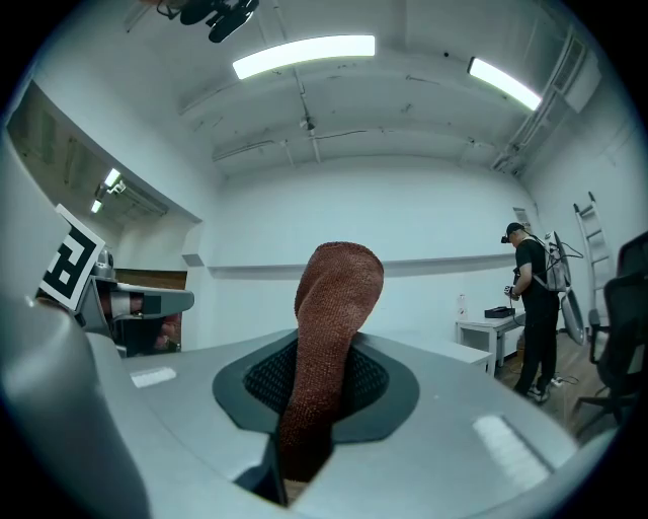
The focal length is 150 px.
### Kindly provide the distance between the spot at <291, 284> and the spot at <337, 175>. In meters, please. A rough figure will do. Digits only.
1.5

### What's the camera depth reading for the spot at <317, 115> in meters? A rough figure will do. Digits only.
1.5

### Find the real distance, not the image one, between the spot at <298, 204> and the spot at <317, 115>. In meters, please. A rough figure will do. Digits only.
1.2

### Depth to the spot at <384, 122>, please. In meters, please. A rough figure will do. Digits only.
1.5

### how far is it the spot at <451, 240> to the spot at <424, 201>
In meters, please. A rough figure will do. Digits only.
0.6

